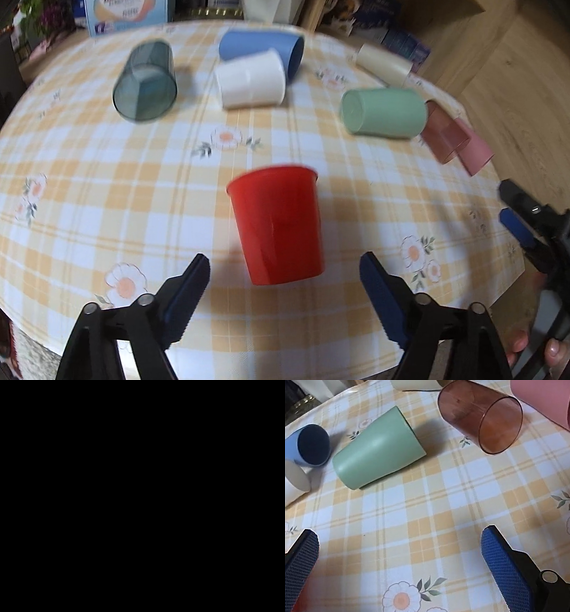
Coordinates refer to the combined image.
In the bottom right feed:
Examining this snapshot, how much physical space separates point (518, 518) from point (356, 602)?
179 millimetres

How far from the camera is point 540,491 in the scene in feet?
0.698

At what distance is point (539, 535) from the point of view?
0.190 meters

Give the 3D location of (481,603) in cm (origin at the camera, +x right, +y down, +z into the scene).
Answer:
(4.8, 9.2, 17.5)

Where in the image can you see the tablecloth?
(474, 504)

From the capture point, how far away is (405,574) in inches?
8.27

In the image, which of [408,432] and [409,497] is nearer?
[408,432]

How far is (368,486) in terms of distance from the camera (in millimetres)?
290

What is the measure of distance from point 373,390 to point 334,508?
0.288 metres

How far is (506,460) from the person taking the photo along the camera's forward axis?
0.247 m

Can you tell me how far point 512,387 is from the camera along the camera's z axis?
0.274m

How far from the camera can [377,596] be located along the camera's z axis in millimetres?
204

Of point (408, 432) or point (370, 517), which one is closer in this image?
point (408, 432)

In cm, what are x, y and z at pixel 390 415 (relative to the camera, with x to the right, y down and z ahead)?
(-4.1, -9.2, 24.3)

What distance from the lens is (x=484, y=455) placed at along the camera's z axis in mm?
260

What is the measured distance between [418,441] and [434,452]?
5.0cm

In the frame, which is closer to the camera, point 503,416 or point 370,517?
point 503,416

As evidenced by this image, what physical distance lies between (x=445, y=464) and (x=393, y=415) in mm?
84
